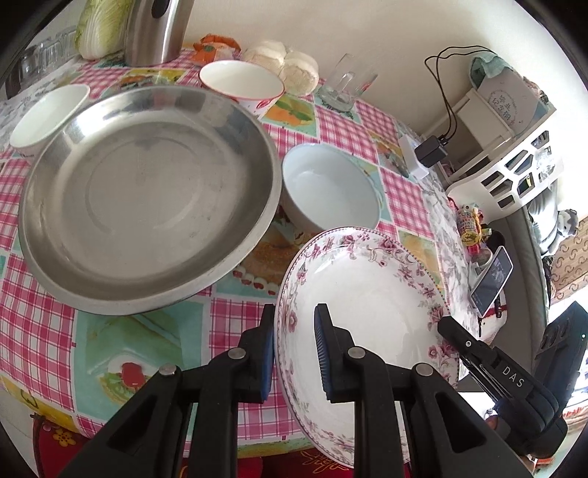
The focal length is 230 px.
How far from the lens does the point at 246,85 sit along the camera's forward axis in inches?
10.21

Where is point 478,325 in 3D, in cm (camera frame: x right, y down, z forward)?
(42.3, 16.6, 36.3)

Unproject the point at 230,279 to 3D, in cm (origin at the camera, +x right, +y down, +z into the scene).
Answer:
(-5.4, 2.4, 19.0)

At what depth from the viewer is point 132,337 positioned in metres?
0.134

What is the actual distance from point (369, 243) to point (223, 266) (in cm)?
12.0

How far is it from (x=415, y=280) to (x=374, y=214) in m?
0.080

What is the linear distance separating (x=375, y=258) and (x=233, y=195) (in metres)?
0.136

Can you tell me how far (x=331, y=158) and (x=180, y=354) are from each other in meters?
0.244

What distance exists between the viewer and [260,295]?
7.74 inches

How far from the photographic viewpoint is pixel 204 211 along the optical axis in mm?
172

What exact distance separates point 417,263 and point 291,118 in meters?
0.278

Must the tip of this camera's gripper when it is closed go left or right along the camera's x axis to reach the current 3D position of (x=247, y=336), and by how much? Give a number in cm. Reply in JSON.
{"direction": "left", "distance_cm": 1.9}

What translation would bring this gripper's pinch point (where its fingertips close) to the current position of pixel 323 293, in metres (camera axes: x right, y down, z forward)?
(0.023, -0.005, 0.032)

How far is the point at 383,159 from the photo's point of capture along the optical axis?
37.9cm

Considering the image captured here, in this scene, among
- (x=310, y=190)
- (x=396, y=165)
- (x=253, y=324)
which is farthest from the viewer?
(x=396, y=165)

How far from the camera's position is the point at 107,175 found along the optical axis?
141mm

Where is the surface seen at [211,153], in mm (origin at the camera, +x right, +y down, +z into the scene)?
(-79, -96, 194)

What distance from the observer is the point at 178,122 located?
0.188 metres

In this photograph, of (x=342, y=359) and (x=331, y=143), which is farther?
(x=331, y=143)

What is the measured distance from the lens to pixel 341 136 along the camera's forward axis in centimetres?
34.6

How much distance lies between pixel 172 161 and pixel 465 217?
2.054 feet

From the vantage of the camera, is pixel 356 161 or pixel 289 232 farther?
pixel 356 161

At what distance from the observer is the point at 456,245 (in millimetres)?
405

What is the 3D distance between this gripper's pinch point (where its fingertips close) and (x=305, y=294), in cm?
2.4

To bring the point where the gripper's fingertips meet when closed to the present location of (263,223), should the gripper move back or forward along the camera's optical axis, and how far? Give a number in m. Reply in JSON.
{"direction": "forward", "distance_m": 0.020}

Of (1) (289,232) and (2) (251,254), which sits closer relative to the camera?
(2) (251,254)

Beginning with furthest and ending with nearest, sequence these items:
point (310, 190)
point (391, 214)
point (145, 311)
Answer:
1. point (391, 214)
2. point (310, 190)
3. point (145, 311)
